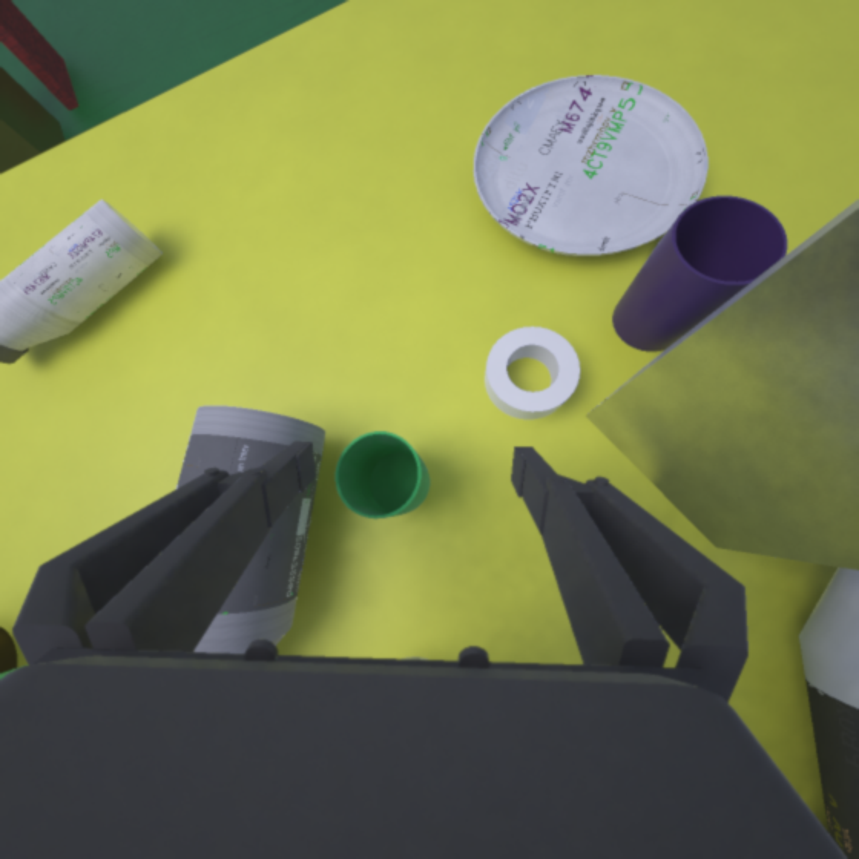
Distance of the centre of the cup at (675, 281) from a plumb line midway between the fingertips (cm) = 18.2
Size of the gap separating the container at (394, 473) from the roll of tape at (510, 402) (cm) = 6.1
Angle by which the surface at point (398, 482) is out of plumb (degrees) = 90
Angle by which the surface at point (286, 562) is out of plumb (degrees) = 14
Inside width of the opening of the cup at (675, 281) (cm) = 4.7
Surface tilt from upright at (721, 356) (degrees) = 0
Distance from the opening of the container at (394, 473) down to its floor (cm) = 5.5
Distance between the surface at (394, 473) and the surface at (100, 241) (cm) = 27.3
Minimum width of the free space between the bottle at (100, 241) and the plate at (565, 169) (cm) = 25.5
